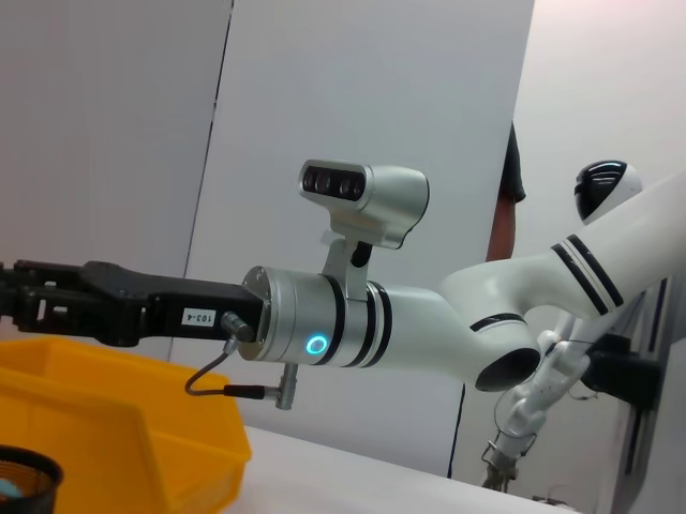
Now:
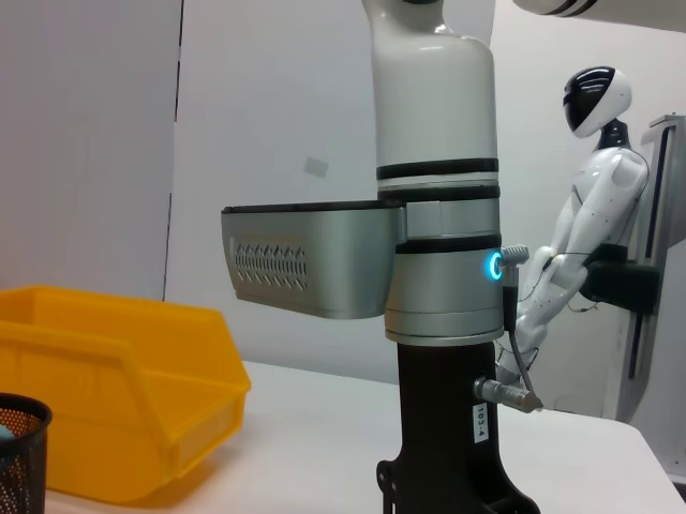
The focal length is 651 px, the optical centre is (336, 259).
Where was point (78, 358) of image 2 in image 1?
[90, 415]
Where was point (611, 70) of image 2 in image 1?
[623, 164]
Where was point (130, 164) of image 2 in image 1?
[153, 222]
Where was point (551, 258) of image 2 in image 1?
[554, 344]
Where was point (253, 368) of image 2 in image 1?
[255, 435]
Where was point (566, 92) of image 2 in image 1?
[578, 182]
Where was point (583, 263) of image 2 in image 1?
[586, 352]
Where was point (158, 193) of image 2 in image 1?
[176, 251]
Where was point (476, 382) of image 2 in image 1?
moved
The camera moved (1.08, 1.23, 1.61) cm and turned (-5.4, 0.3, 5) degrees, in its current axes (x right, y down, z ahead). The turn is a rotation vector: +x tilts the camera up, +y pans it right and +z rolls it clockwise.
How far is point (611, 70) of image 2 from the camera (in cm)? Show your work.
Match in image 1: (623, 164)
Lens distortion: small
With the camera's turn undone = (623, 164) rotated by (5.4, -0.3, -5) degrees = (612, 75)
Disparity in y = 75 − 70 = 5 px, too small to triangulate
Depth by eye ≈ 196.3 cm
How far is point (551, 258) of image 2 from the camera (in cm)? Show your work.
Match in image 1: (554, 344)
Lens distortion: small
With the camera's turn undone = (554, 344) rotated by (5.4, -0.3, -5) degrees = (553, 263)
Disparity in y = 263 − 258 = 5 px, too small to triangulate
Depth by eye ≈ 193.1 cm
